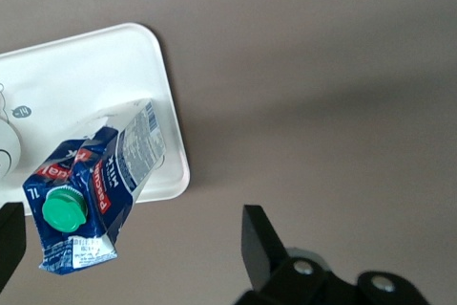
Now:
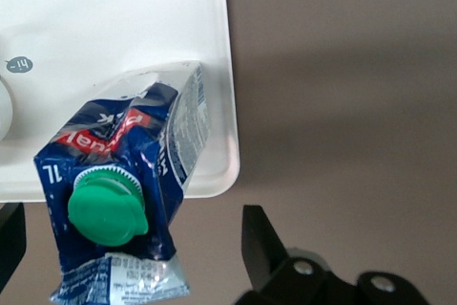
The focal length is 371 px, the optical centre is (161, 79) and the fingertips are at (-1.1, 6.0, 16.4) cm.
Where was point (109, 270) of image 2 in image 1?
[72, 247]
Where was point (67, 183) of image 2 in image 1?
[42, 198]
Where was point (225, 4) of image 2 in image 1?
[161, 56]
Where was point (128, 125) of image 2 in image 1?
[75, 160]
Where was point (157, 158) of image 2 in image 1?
[105, 177]
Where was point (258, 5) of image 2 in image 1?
[187, 53]
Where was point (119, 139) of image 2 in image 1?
[72, 169]
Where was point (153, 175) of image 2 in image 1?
[86, 189]
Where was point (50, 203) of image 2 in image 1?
[33, 210]
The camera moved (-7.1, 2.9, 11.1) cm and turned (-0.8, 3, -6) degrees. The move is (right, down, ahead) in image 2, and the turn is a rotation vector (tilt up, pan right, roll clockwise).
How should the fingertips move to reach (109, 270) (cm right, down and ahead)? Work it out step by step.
In image 1: (72, 247)
Lens distortion: small
Corrected for the turn = (72, 247) rotated by (0.8, -3, 6) degrees = (35, 232)
Disparity in x = 35 - 109 = -74 px
Pixels from centre = 35 - 161 = -126 px
Depth = (focal length × move right - pixels from centre × move ahead) / disparity = (371 × (-7.1) - (-126) × 11.1) / (-74) = (-2634.1 - (-1398.6)) / (-74) = -1235.5 / (-74) = 16.7 cm
Right of the camera = (x - centre x) × depth / focal length = (109 - 161) × 16.7 / 371 = -2.3 cm
Down from the camera = (y - centre y) × depth / focal length = (270 - 79) × 16.7 / 371 = 8.6 cm
Offset = (right, down, depth) - fingertips = (-2.3, 8.6, 16.7) - (-1.1, 6.0, 16.4) = (-1.2, 2.6, 0.3) cm
Between the fingers? no
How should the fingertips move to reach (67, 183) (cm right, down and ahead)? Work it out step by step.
In image 1: (42, 198)
Lens distortion: small
Corrected for the turn = (42, 198) rotated by (0.8, -3, 6) degrees = (9, 180)
Disparity in x = 9 - 67 = -58 px
Pixels from centre = 9 - 161 = -152 px
Depth = (focal length × move right - pixels from centre × move ahead) / disparity = (371 × (-7.1) - (-152) × 11.1) / (-58) = (-2634.1 - (-1687.2)) / (-58) = -946.9 / (-58) = 16.3 cm
Right of the camera = (x - centre x) × depth / focal length = (67 - 161) × 16.3 / 371 = -4.1 cm
Down from the camera = (y - centre y) × depth / focal length = (183 - 79) × 16.3 / 371 = 4.6 cm
Offset = (right, down, depth) - fingertips = (-4.1, 4.6, 16.3) - (-1.1, 6.0, 16.4) = (-3.0, -1.4, -0.1) cm
Between the fingers? maybe
